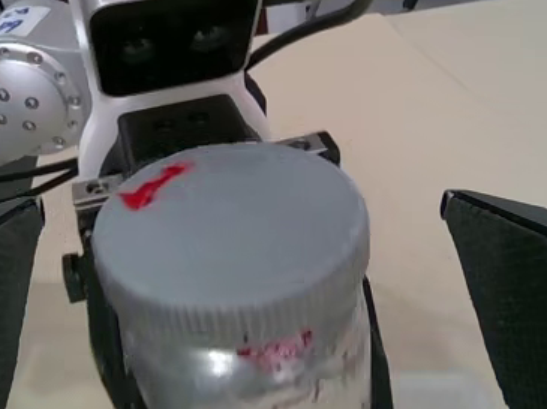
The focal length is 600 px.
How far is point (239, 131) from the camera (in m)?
0.160
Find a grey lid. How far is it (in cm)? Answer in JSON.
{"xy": [246, 252], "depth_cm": 8.8}
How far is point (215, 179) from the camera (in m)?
0.106
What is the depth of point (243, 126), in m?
0.162
